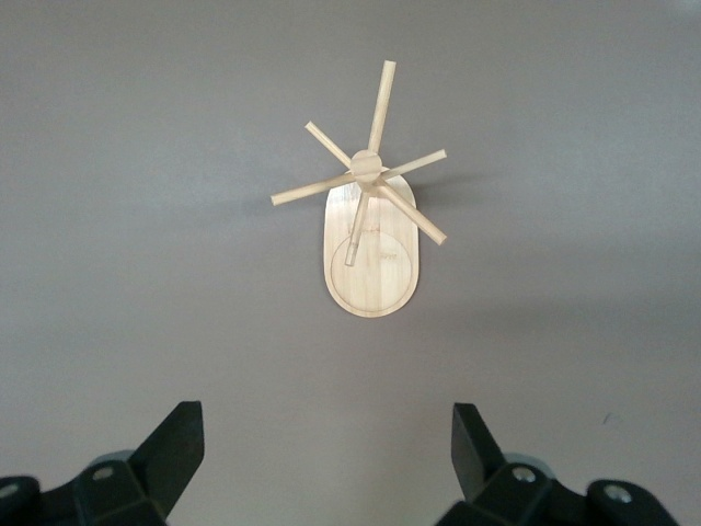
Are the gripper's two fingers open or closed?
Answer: Open, spread apart
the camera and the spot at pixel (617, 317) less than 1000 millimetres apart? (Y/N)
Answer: Y
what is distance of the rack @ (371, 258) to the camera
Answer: ~615 millimetres
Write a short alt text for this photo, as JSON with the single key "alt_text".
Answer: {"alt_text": "A pale wooden stand with spokes radiating from a hub, on a plain grey surface between two black gripper fingers"}
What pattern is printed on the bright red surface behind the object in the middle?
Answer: The surface isn't bright red or patterned; it's plain grey.
